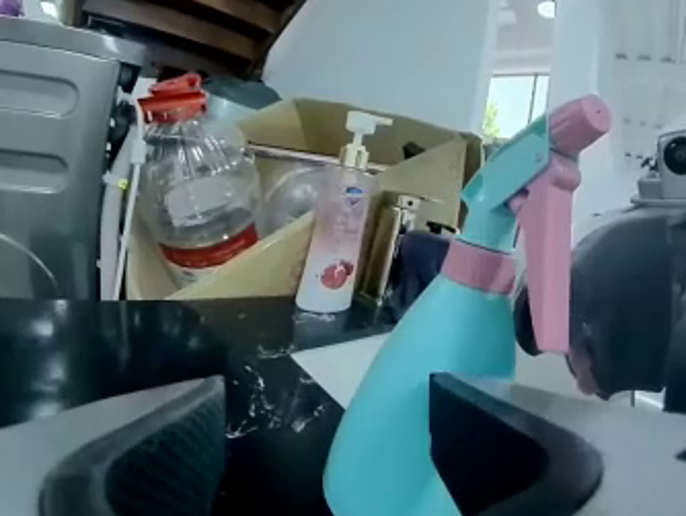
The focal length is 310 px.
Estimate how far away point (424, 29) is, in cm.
109.4
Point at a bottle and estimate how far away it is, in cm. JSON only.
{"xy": [348, 188], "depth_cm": 36.6}
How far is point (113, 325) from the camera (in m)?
0.245
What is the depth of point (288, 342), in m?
0.296
